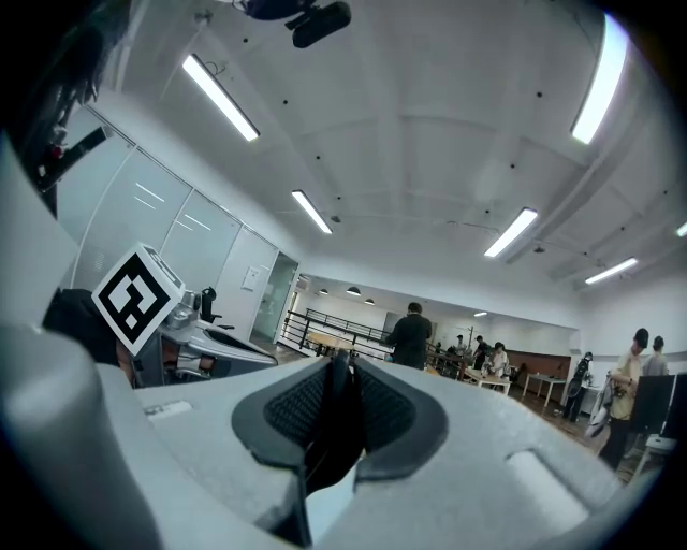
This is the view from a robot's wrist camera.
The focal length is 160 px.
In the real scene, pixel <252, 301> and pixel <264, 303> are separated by 0.63 metres, point to point.
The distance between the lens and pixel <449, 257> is 3.47 metres.
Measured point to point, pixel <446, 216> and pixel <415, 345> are 2.51 metres apart.
